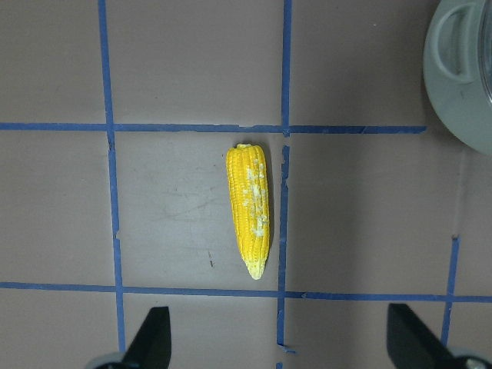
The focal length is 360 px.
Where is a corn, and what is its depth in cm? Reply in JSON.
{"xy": [244, 161], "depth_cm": 45.6}
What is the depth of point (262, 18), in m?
0.453
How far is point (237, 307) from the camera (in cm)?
52.9
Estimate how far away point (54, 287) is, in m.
0.537
